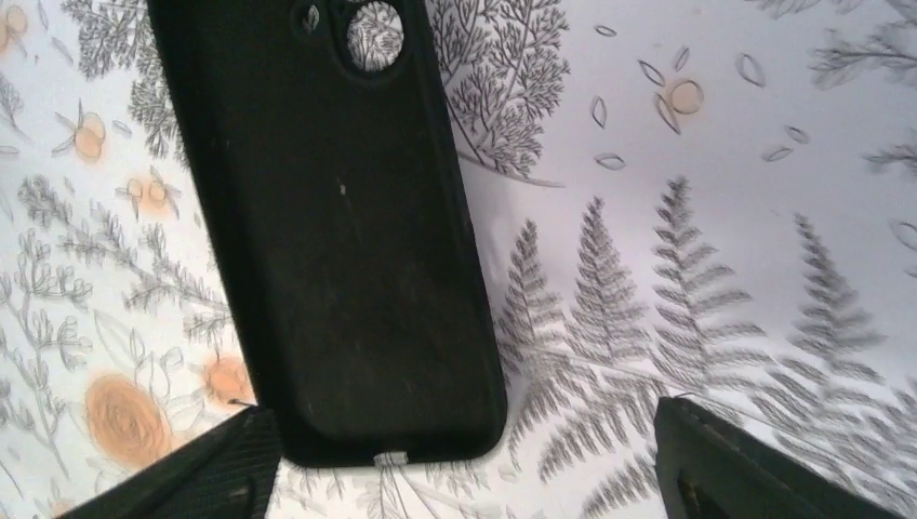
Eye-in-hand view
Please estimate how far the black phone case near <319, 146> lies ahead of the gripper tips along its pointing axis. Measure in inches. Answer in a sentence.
The gripper's remaining advance to be level with the black phone case near <319, 146> is 2.3in.

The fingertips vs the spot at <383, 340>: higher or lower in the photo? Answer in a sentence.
In the photo, the fingertips appear lower than the spot at <383, 340>.

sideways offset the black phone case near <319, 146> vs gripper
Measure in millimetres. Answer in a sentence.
The horizontal offset in the image from the tool tip to the black phone case near <319, 146> is 43mm left.

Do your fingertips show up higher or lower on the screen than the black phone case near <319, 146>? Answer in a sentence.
The fingertips are lower in the picture.

